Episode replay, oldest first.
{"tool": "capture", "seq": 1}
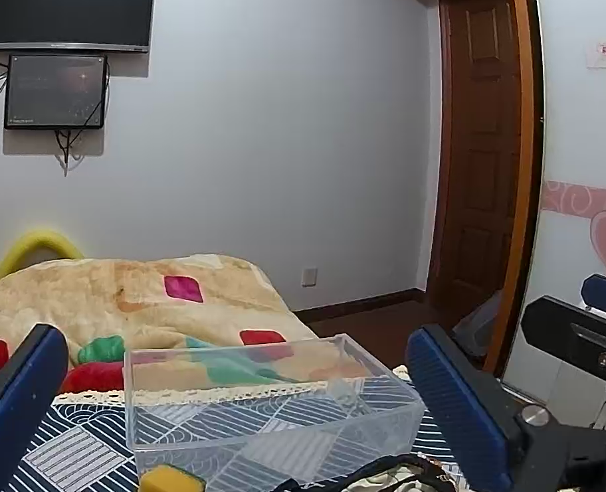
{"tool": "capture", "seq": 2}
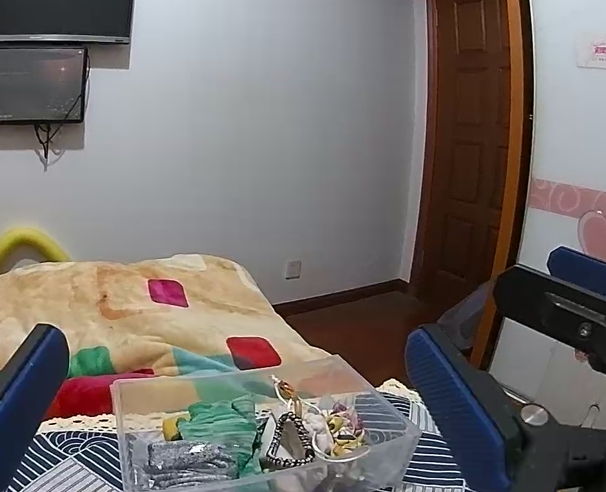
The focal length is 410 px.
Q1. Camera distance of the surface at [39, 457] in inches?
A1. 12.0 inches

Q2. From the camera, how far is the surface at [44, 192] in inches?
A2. 51.3 inches

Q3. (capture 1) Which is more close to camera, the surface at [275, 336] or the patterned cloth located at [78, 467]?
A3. the patterned cloth located at [78, 467]

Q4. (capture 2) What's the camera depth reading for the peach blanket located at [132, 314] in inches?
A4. 29.1 inches

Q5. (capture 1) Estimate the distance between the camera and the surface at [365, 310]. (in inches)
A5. 93.3 inches

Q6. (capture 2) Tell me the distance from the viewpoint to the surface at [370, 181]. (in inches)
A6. 89.4 inches

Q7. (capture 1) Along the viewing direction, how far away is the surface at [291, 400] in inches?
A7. 17.8 inches

